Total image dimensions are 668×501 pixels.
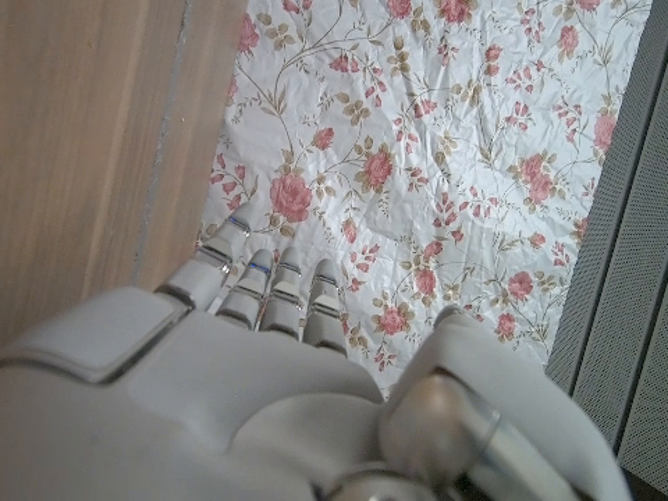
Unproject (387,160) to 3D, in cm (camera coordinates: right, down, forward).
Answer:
(10.1, -16.0, 61.4)

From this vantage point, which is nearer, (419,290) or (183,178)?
(183,178)

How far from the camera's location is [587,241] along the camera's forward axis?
56.94 inches

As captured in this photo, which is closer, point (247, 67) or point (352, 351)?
point (247, 67)

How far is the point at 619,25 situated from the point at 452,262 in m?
0.60

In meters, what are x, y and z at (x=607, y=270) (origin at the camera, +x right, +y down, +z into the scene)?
(1.126, 0.081, 1.376)

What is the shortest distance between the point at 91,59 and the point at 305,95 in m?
0.45

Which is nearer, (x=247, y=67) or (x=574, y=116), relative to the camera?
(x=247, y=67)

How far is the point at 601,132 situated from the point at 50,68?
95.5 centimetres

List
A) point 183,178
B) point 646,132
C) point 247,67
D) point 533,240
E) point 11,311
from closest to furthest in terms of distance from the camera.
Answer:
point 11,311 < point 183,178 < point 247,67 < point 533,240 < point 646,132

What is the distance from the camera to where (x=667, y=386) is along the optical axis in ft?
3.73

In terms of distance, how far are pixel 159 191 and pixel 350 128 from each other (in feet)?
1.29

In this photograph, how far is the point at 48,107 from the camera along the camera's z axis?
132 mm

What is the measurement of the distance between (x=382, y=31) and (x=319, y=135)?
214 mm

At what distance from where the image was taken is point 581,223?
2.458 feet

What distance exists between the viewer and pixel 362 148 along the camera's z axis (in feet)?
1.97

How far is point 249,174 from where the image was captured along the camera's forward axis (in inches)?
21.43

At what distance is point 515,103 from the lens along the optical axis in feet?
2.23

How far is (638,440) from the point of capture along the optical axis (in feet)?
3.79

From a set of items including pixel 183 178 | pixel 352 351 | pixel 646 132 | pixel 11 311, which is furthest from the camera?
pixel 646 132

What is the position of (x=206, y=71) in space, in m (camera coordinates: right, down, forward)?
(-0.155, -0.200, 0.371)

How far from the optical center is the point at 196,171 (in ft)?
1.39

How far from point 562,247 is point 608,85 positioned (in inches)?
13.39
